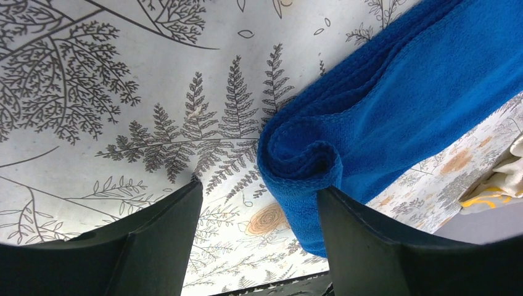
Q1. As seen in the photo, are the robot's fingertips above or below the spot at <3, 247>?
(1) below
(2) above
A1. 2

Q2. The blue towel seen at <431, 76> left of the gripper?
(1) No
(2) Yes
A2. 1

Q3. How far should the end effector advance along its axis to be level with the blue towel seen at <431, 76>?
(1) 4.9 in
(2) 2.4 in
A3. 2

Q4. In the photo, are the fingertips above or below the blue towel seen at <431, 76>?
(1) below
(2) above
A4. 1

